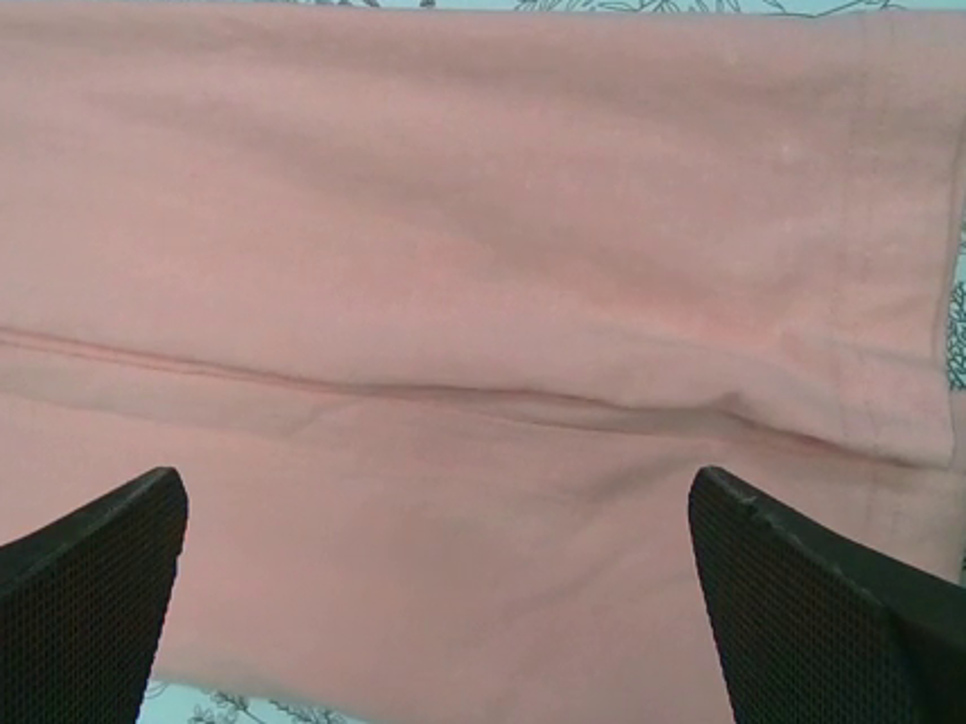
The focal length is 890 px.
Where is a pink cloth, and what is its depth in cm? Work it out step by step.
Position in the image: (438, 285)
Opposite edges: (345, 710), (357, 13)
Apparent size = √((357 − 345)² + (710 − 13)²) = 697 px
Physical size ≈ 21.3 cm
Depth = focal length × physical size / apparent size = 890 × 21.3 / 697 = 27.2 cm
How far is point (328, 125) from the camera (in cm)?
27.0
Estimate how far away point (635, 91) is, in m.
0.249
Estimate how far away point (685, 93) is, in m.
0.246
